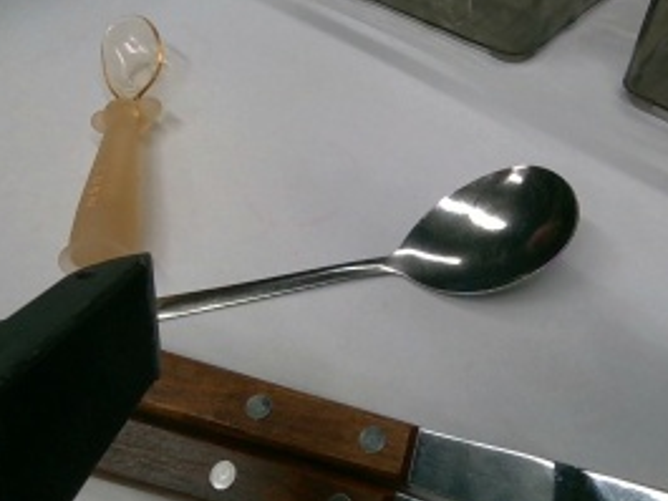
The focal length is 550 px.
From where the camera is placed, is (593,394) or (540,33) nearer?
(593,394)

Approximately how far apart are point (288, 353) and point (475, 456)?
0.176 ft

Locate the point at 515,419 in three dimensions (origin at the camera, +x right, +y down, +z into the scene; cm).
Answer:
(4.3, 4.0, 12.8)

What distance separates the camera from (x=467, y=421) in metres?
0.129

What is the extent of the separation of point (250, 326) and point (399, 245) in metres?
0.049

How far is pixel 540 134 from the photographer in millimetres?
183

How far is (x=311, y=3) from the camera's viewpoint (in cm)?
25.6

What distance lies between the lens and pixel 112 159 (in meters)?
0.189

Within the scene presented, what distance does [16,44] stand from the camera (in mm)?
271

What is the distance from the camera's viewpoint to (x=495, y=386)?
134 mm

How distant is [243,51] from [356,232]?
0.387 feet

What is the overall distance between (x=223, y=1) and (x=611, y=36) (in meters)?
0.180

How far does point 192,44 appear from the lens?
0.249 meters

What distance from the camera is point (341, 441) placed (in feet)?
0.397

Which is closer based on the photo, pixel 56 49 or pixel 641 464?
pixel 641 464

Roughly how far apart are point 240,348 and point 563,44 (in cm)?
17.1

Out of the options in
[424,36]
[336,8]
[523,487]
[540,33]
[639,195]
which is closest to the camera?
[523,487]

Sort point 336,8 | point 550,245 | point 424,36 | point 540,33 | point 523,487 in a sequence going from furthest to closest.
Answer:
point 336,8, point 424,36, point 540,33, point 550,245, point 523,487

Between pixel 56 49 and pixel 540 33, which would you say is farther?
pixel 56 49

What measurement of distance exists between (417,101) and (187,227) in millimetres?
94

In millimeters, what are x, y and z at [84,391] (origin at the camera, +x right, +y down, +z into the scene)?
(-31, 17, 70)

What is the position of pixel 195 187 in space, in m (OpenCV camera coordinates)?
(-0.047, -0.022, 0.191)

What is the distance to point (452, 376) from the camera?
5.38 inches
